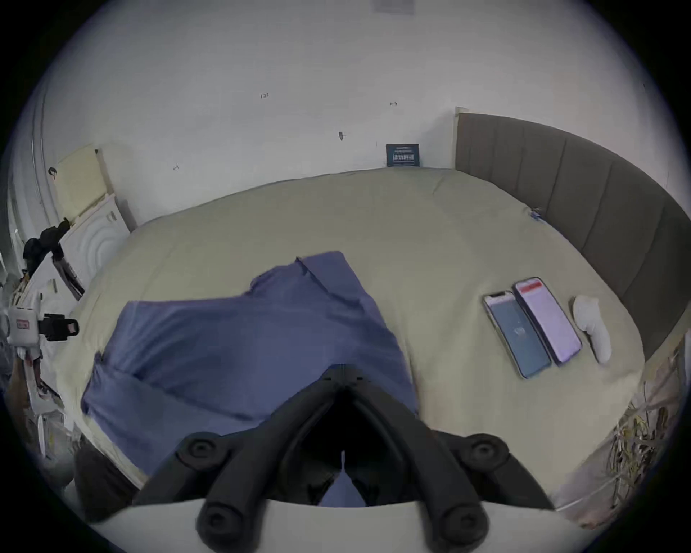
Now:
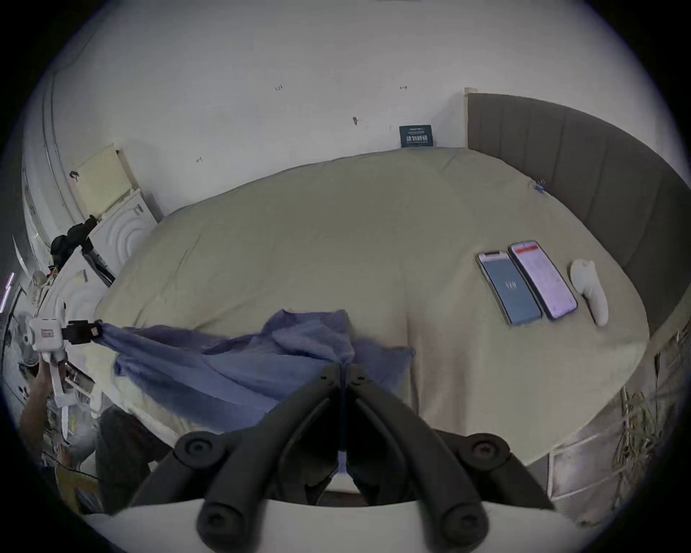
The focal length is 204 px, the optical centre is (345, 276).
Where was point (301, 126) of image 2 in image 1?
[284, 138]
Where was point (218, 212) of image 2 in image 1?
[190, 228]
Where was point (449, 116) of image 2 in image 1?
[437, 136]
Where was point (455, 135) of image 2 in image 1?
[442, 156]
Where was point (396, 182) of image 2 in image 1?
[386, 206]
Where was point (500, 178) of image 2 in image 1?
[494, 204]
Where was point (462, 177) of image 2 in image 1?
[456, 202]
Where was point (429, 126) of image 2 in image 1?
[416, 146]
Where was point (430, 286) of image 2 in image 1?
[435, 338]
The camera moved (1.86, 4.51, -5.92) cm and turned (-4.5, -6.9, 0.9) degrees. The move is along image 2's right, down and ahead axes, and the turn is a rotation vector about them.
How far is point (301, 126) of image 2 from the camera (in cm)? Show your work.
Match in image 1: (284, 138)
Lens distortion: too large to triangulate
Depth by eye ≈ 86.3 cm
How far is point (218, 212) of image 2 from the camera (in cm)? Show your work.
Match in image 1: (190, 228)
Lens distortion: too large to triangulate
Depth by eye ≈ 74.3 cm
